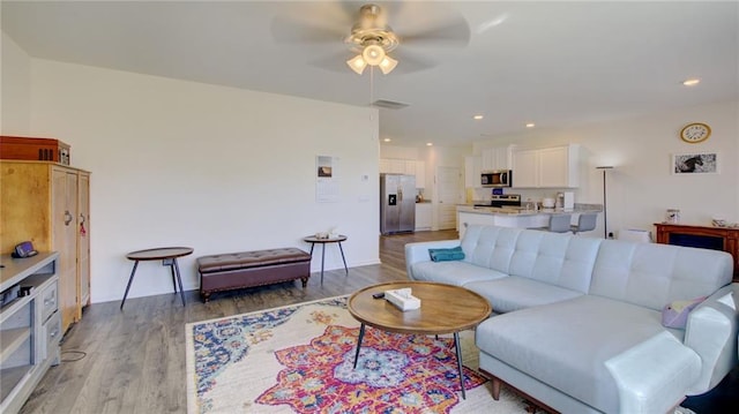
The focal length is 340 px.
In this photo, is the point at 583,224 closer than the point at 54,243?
No

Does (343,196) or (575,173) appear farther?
(575,173)

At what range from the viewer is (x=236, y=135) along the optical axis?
14.6ft

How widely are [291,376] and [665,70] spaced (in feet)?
15.5

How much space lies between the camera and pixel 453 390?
206 centimetres

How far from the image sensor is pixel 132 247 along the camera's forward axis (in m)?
3.92

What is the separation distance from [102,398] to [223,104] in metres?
3.39

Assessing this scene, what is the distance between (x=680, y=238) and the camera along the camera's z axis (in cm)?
523

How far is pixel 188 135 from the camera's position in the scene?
4.17 meters

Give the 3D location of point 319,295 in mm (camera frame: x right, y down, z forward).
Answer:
(-589, 1043, 3979)

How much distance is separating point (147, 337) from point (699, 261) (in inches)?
162

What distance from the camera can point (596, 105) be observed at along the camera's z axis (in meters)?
5.12

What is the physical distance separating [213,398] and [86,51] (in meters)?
3.42

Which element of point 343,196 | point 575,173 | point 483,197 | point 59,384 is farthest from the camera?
point 483,197

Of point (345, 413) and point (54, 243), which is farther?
point (54, 243)

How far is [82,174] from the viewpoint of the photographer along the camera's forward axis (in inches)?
134

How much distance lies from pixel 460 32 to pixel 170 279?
4.15 m

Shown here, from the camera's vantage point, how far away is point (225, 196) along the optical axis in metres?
4.41

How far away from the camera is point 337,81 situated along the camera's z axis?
413 centimetres

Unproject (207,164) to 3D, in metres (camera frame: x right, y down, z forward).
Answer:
(-2.05, -0.54, 4.29)

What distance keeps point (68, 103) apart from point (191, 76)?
1.24 metres

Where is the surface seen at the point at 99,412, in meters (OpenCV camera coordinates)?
(-1.50, 1.14, 1.89)

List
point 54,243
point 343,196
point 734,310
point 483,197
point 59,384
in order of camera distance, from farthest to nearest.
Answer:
point 483,197 > point 343,196 > point 54,243 > point 59,384 > point 734,310
